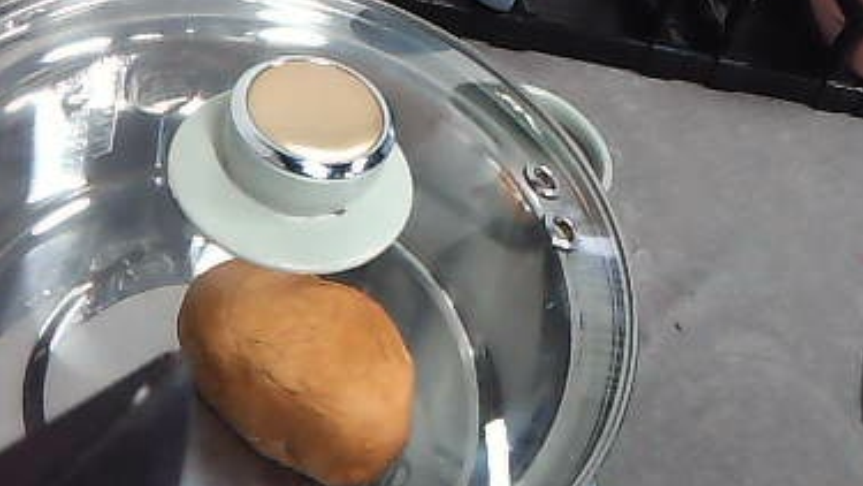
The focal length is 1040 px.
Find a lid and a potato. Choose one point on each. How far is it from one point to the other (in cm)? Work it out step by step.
Lid: pixel (10, 252), depth: about 37.1 cm
Potato: pixel (300, 360), depth: about 34.4 cm
Offset in the image plane: about 11.3 cm
Depth offset = 37.1 - 34.4 = 2.7 cm
Total distance = sqrt(offset in the image plane^2 + depth offset^2) = sqrt(11.3^2 + 2.7^2) = 11.6 cm
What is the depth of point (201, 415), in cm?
38.3
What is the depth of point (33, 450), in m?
0.10
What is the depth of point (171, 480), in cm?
11.7
